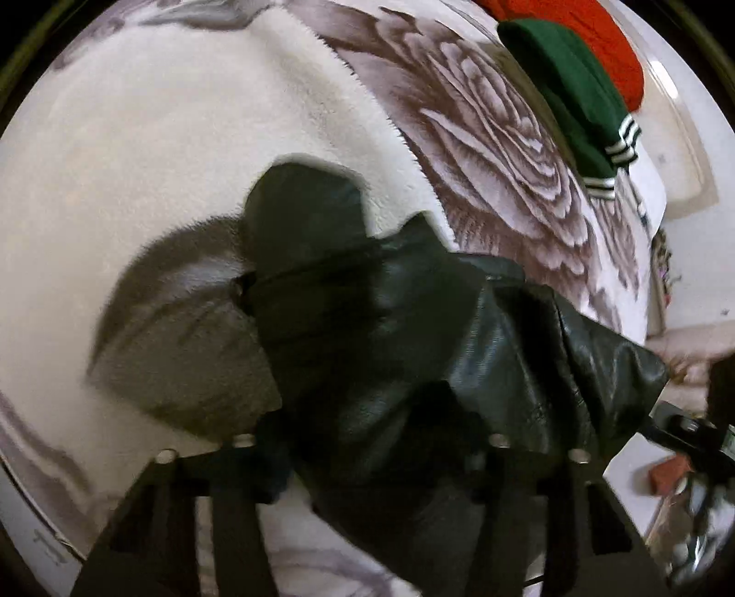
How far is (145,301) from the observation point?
10.7cm

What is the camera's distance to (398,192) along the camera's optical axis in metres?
0.16

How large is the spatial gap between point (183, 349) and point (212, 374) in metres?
0.02

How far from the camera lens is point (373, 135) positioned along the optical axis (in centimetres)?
16.0

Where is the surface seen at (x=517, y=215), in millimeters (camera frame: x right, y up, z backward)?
(142, 90, -229)

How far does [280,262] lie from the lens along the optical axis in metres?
0.11

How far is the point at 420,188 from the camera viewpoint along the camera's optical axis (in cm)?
16.7

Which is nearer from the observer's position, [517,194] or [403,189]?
[403,189]

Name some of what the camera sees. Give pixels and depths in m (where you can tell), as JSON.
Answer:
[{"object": "plush white blanket", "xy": [137, 137]}, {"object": "black leather jacket", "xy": [404, 321]}, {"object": "big grey-brown rose", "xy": [496, 155], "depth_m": 0.227}, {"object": "red garment", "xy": [592, 41]}]

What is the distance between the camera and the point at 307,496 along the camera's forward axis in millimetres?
135

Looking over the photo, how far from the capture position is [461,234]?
0.19 m

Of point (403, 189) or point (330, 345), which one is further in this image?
point (403, 189)

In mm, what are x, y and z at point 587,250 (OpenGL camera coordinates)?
(319, 87, -309)

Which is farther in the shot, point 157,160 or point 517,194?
point 517,194

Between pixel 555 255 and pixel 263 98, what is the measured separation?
309 mm

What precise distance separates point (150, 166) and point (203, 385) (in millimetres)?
127

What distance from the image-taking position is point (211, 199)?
0.12 meters

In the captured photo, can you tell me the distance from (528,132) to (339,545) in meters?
0.48
